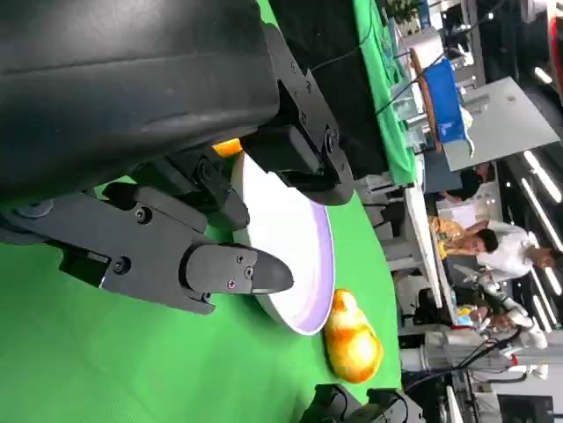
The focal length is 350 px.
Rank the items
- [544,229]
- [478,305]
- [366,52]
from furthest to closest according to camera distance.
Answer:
1. [544,229]
2. [478,305]
3. [366,52]

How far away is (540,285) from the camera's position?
4.375 meters

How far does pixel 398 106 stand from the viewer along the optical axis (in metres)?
0.965

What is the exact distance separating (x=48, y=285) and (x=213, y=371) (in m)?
0.114

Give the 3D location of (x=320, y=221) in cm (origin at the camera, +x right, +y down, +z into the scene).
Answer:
(4.0, 1.0, 41.0)

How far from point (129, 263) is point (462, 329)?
292.7 centimetres

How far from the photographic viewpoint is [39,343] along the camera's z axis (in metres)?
0.134

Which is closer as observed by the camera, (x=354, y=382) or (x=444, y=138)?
(x=354, y=382)

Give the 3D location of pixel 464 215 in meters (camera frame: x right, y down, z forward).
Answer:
(2.546, 0.037, 4.944)

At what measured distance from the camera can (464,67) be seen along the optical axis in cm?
565.3

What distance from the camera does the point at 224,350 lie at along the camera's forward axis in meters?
0.231

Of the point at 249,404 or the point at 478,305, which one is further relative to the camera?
the point at 478,305

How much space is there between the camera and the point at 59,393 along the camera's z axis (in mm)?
136

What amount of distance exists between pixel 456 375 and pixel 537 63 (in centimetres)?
504.2

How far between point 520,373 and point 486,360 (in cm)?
22.2

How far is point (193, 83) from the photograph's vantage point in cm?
7.1

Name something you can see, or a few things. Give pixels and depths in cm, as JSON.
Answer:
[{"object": "plate", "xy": [295, 242], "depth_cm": 36.5}]

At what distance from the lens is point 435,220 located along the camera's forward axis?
2918mm
